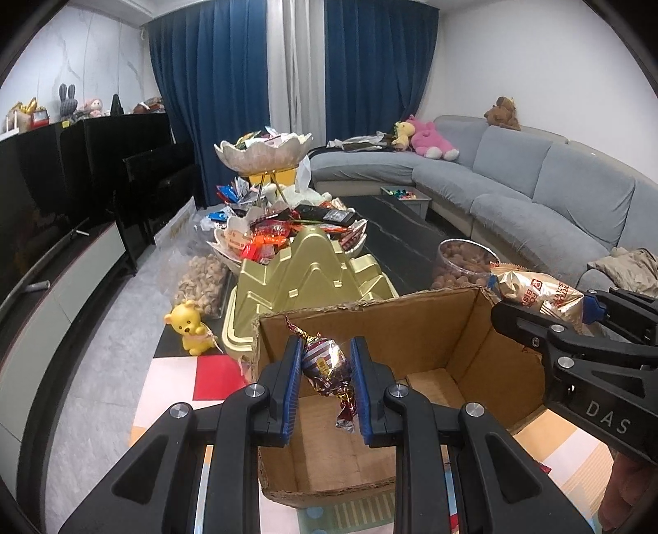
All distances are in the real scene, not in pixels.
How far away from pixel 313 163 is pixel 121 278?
160.3cm

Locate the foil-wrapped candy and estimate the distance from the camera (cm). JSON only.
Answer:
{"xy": [325, 363], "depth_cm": 10.9}

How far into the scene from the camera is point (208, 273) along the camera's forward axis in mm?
447

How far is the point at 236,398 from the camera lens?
0.071 m

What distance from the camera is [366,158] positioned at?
67.01 inches

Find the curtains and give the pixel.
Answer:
(213, 74)

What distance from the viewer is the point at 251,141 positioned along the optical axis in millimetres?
382

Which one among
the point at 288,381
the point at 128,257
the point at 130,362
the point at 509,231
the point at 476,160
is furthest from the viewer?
the point at 476,160

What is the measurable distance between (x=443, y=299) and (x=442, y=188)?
137.6 cm

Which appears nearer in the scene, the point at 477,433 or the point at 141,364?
the point at 477,433

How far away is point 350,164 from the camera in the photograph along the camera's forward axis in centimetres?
165.6

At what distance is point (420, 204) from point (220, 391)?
1.609 m

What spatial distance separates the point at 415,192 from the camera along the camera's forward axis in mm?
1640

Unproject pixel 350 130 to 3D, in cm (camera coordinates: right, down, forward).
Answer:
(24.3, -150.2, 222.9)

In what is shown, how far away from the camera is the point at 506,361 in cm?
19.7

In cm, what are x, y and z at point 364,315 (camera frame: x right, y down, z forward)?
(3.3, 3.2, 21.9)

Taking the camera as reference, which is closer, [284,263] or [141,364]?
[284,263]

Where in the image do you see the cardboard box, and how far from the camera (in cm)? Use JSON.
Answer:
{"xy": [415, 328], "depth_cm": 24.3}

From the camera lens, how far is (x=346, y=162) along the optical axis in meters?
1.670

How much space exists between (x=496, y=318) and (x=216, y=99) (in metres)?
2.594
